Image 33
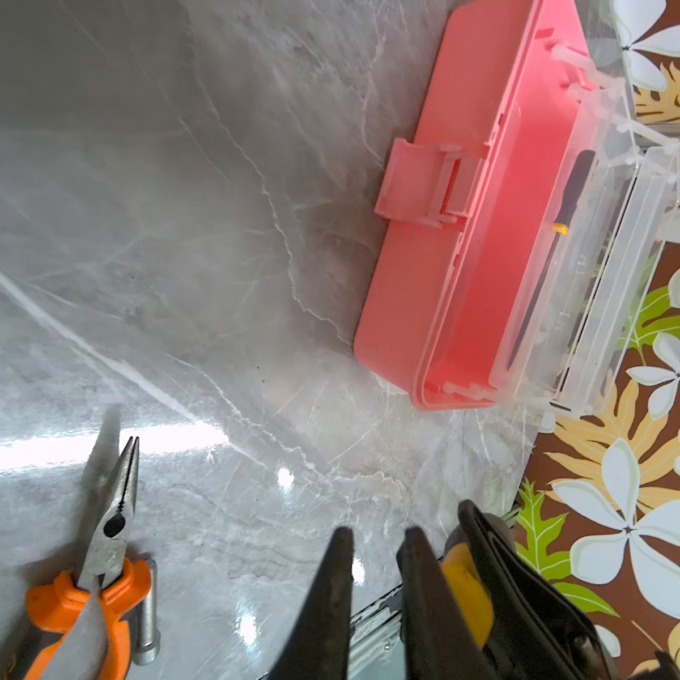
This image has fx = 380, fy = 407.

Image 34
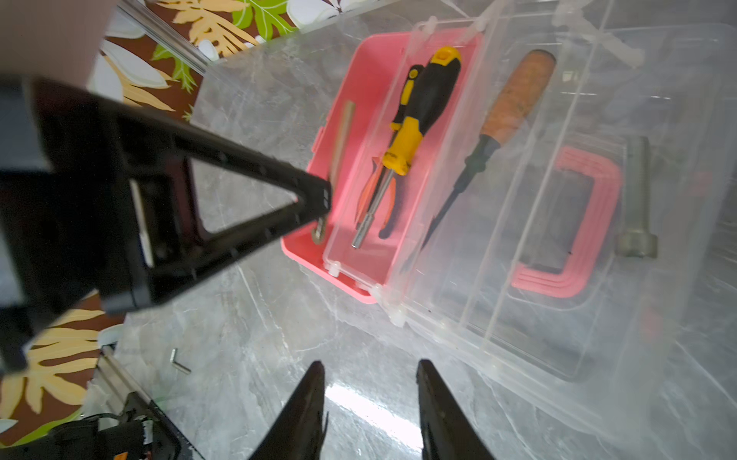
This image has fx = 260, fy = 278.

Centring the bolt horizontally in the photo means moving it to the left.
